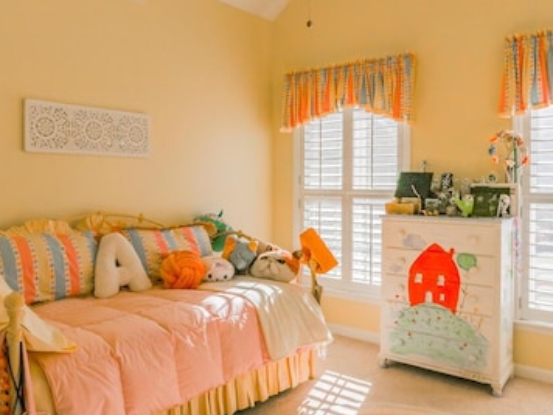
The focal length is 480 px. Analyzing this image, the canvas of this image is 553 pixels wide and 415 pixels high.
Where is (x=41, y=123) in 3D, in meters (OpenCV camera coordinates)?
(-1.46, -0.52, 2.83)

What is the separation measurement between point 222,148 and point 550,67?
2424 millimetres

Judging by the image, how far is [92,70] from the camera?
3123 millimetres

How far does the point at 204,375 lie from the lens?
235cm

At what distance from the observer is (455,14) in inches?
143

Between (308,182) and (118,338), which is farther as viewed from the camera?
(308,182)

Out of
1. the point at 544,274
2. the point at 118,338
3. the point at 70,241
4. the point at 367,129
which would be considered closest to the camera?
the point at 118,338

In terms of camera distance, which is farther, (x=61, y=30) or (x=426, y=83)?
(x=426, y=83)

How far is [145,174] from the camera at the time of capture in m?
3.50

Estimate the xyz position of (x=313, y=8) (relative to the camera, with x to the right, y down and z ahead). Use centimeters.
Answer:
(32, -180, 434)

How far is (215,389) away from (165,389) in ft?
1.60

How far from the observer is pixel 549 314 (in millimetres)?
3443

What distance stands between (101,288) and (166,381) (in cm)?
80

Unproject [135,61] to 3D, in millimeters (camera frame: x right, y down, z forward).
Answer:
(-1032, -1069, 3397)

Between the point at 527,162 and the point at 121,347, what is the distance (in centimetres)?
287

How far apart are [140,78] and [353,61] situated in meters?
1.76

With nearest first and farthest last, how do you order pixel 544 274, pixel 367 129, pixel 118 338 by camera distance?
pixel 118 338, pixel 544 274, pixel 367 129

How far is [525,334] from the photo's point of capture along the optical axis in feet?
11.4

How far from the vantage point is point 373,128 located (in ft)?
13.4

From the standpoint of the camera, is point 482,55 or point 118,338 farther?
point 482,55

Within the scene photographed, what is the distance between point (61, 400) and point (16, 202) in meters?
1.46

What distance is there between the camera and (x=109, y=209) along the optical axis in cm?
327

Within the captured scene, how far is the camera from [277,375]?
2992 mm
